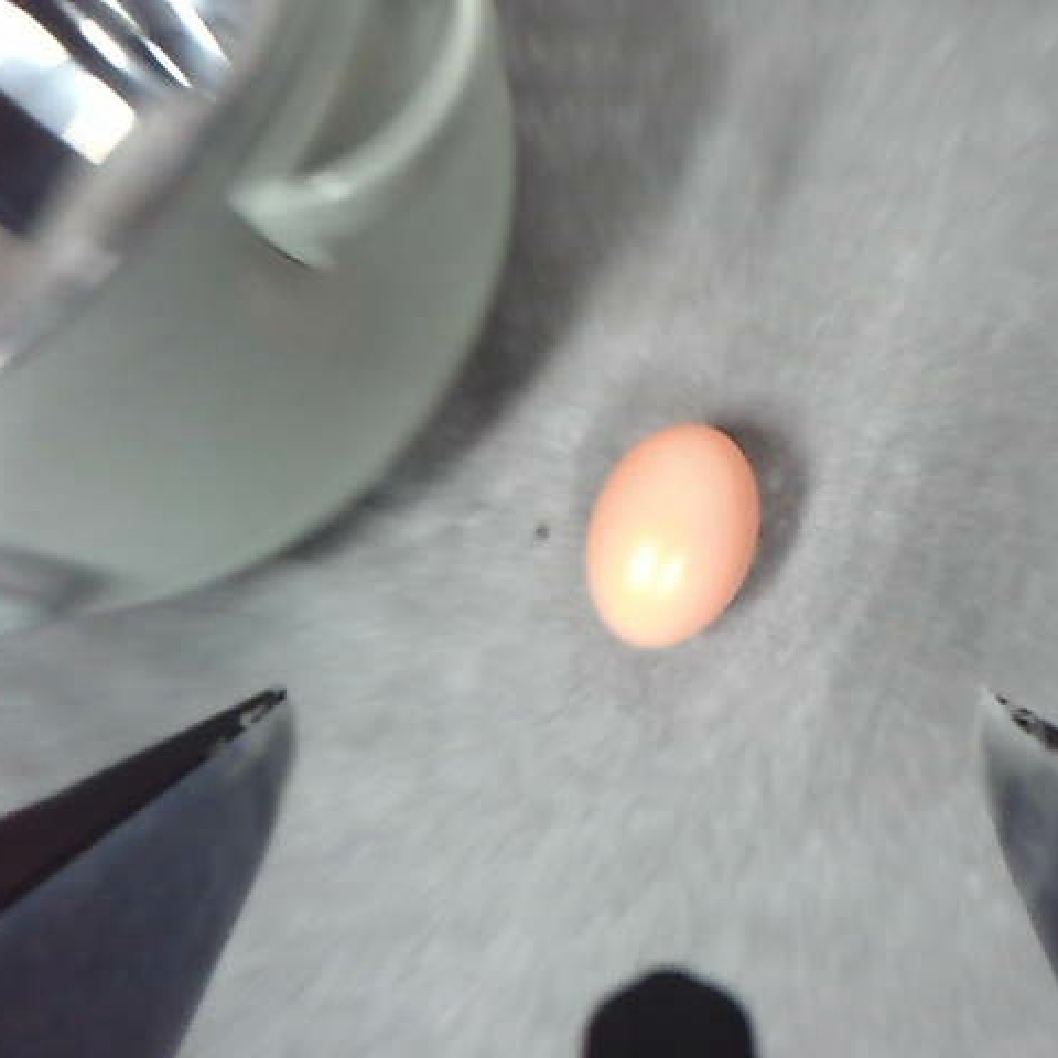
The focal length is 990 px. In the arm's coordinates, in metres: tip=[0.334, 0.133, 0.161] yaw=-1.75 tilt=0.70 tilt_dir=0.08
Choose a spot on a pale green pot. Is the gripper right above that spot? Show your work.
Pale green pot: pixel (223, 375)
Where the gripper would land: (767, 800)
Error right in the picture ~ -0.105 m
Error up in the picture ~ 0.083 m
Picture right, in the arm's axes = (cos(yaw), sin(yaw)) = (cos(-1.75), sin(-1.75)) = (-0.178, -0.984)
Picture up, in the arm's axes = (-sin(yaw), cos(yaw)) = (0.984, -0.178)
Move = error right * picture right + error up * picture up = -0.105 * (-0.178, -0.984) + 0.083 * (0.984, -0.178) = (0.100, 0.089) m
Goal = tip + move = (0.334, 0.133) + (0.100, 0.089) = (0.434, 0.222) m
Distance to move = sqrt(0.100**2 + 0.089**2) = 0.134 m
Lined up (within 0.02 m)? 0.134 >= 0.02, so no
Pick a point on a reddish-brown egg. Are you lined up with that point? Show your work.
Reddish-brown egg: pixel (673, 536)
Where the gripper would land: (767, 800)
Error right in the picture ~ -0.019 m
Error up in the picture ~ 0.061 m
Picture right, in the arm's axes = (cos(yaw), sin(yaw)) = (cos(-1.75), sin(-1.75)) = (-0.178, -0.984)
Picture up, in the arm's axes = (-sin(yaw), cos(yaw)) = (0.984, -0.178)
Move = error right * picture right + error up * picture up = -0.019 * (-0.178, -0.984) + 0.061 * (0.984, -0.178) = (0.063, 0.008) m
Goal = tip + move = (0.334, 0.133) + (0.063, 0.008) = (0.397, 0.141) m
Distance to move = sqrt(0.063**2 + 0.008**2) = 0.064 m
Lined up (within 0.02 m)? 0.064 >= 0.02, so no
